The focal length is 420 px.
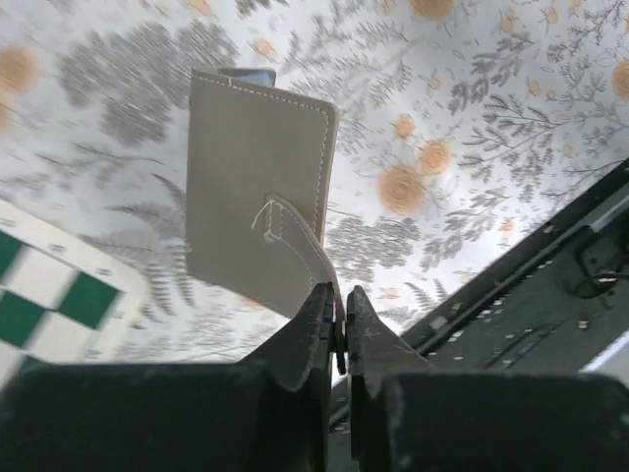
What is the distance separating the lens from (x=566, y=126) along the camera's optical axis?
1.269 ft

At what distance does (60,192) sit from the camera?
333 millimetres

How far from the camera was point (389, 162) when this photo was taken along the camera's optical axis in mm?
366

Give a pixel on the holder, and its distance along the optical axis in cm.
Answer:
(257,198), 19.1 cm

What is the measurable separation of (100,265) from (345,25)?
277 millimetres

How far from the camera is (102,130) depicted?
1.095ft

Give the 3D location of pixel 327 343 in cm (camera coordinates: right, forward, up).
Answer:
(0.3, 9.3, -2.4)

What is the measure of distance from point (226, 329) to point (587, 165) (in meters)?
0.37

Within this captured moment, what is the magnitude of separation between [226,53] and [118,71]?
0.269ft

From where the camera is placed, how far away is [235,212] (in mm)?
196

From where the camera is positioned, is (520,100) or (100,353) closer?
(100,353)

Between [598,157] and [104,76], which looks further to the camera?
[598,157]

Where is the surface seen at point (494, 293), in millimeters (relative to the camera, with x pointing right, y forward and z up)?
(173, 391, -55)

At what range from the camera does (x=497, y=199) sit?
38.3 centimetres

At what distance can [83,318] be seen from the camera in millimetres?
341

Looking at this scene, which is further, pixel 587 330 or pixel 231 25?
pixel 587 330

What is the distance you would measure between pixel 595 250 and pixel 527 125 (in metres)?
0.14

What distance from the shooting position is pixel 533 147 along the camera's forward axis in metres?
0.38
